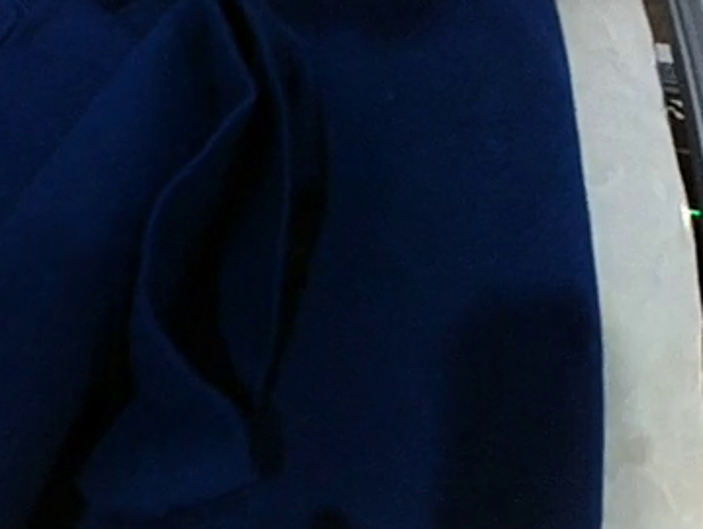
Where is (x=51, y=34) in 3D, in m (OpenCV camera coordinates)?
(-0.082, -0.062, 0.162)

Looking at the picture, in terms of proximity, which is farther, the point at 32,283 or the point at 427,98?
the point at 427,98

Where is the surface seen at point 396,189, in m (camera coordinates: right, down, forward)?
(0.010, -0.017, 0.146)

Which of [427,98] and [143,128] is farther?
[427,98]

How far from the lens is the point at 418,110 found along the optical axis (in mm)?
152

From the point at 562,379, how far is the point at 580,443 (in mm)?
14

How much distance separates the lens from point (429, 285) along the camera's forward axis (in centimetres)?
14.1

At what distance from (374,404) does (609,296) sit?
6.1cm

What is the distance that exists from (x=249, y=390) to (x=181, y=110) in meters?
0.058

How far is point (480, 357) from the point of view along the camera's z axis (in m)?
0.136

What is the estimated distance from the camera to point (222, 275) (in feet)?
0.438

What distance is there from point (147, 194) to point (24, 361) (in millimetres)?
39

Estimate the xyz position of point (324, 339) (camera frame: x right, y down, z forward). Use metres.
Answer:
(-0.006, 0.016, 0.137)

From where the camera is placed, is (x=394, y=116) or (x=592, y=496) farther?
(x=394, y=116)

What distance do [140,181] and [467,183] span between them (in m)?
0.071

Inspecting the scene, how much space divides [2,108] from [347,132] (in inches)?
3.59

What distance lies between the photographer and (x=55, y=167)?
4.69 inches

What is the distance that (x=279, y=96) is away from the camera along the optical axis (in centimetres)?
13.1

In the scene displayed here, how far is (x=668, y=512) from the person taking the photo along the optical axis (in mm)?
131

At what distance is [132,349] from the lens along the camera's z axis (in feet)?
0.398

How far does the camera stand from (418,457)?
0.129 meters
